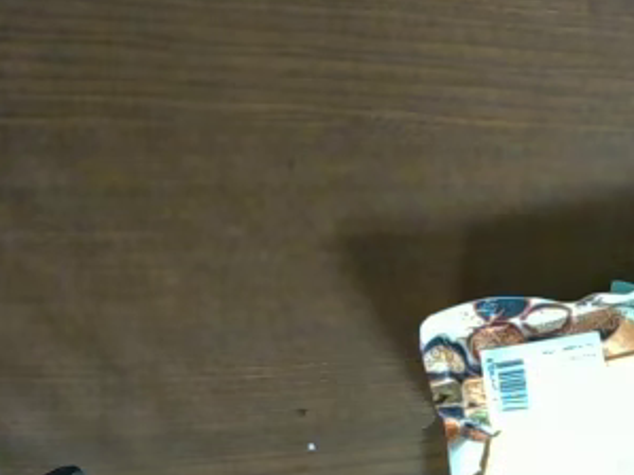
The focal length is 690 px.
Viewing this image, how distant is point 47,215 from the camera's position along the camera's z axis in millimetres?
300

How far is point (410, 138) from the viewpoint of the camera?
300mm

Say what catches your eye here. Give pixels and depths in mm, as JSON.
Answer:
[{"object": "small barcode", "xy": [507, 380], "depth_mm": 269}]

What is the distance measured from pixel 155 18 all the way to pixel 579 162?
0.191 m

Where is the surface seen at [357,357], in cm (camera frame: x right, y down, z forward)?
(1.9, 5.3, 30.5)

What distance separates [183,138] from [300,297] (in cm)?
8.2

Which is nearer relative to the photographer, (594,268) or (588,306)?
(588,306)

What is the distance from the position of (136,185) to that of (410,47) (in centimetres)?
12.8

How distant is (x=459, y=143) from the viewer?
0.985ft

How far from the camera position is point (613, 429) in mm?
271

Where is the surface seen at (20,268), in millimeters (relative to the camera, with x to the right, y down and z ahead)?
(-117, 13, 301)

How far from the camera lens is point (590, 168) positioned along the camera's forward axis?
0.302 metres

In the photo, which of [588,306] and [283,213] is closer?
[588,306]

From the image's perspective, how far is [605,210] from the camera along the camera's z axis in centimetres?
30.3

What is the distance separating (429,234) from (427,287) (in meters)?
0.024

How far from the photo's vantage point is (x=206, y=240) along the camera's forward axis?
0.301 metres

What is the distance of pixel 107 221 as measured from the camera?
30.1cm
